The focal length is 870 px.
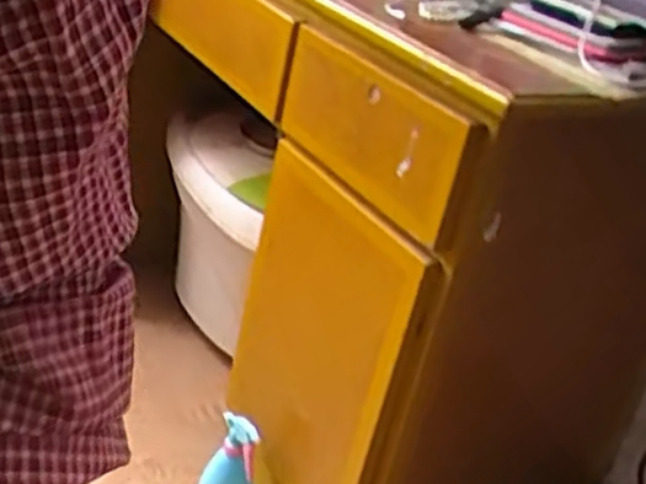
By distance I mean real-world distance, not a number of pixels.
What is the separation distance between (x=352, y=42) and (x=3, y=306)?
29.24 inches

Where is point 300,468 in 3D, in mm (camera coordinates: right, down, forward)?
(-30, 306, 1186)

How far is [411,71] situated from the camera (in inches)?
36.16

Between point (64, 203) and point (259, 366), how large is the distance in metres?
0.964

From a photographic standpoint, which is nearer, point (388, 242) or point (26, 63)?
point (26, 63)

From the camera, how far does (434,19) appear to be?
0.987m

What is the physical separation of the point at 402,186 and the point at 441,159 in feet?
0.215

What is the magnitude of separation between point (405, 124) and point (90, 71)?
68.2cm

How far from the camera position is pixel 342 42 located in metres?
1.016

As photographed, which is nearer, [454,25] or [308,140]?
[454,25]

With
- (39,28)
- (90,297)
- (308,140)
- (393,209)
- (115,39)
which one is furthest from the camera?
(308,140)

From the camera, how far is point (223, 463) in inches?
50.52

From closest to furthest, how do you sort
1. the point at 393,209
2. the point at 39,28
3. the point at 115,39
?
the point at 39,28 → the point at 115,39 → the point at 393,209

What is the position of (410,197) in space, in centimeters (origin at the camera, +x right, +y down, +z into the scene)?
(9.3, -4.8, 93.3)

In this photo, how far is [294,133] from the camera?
43.38 inches

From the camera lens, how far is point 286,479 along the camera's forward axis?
1.217 metres

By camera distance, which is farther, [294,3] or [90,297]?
[294,3]

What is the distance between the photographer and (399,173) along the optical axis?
942mm

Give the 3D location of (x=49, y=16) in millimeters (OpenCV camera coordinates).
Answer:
(-80, -67, 248)

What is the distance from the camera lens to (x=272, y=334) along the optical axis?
1.205 metres

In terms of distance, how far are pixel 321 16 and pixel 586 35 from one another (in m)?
0.309

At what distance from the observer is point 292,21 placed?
3.573ft

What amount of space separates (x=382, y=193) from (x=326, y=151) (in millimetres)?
116
